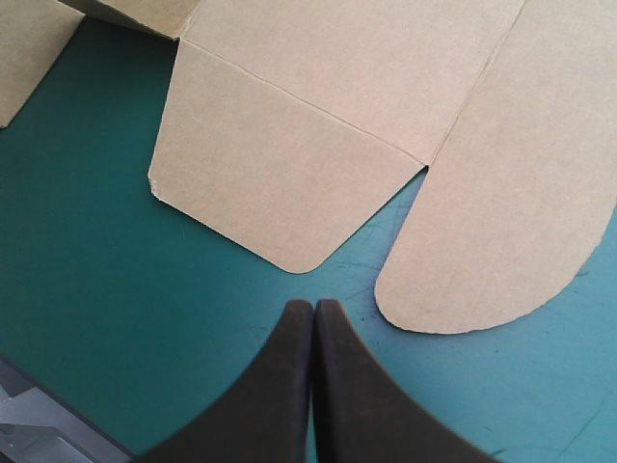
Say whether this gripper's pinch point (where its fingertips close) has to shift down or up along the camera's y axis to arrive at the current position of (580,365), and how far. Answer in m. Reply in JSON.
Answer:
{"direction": "down", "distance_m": 0.039}

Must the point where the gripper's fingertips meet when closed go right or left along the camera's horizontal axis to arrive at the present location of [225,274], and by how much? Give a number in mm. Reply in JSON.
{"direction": "left", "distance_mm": 48}

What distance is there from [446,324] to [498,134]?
10.0 cm

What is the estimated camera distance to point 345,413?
0.07 metres

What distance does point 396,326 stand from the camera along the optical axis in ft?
0.77

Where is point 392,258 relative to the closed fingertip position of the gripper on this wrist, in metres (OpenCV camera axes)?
(0.042, -0.007, 0.118)

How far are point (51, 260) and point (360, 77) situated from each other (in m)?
0.21

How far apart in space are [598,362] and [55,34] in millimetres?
369

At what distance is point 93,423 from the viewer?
262 mm

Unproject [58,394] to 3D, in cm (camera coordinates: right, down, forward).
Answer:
(-13.9, 10.3, 26.7)

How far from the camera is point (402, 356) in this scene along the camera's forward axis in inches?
9.19

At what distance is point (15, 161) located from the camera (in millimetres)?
300

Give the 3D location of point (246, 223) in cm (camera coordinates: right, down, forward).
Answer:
(-3.4, 0.8, 26.2)

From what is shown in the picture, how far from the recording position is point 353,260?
253 millimetres

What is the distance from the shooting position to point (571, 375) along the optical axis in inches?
8.66

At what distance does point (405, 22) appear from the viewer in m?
0.27

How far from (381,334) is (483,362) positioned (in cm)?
4.9

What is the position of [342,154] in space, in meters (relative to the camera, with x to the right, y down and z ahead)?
(0.019, -0.029, 0.257)

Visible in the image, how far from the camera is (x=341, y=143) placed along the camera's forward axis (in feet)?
0.85

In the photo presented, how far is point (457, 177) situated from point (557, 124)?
5.6 centimetres

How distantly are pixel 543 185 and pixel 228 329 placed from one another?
0.596ft

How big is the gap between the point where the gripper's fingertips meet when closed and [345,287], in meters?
0.13
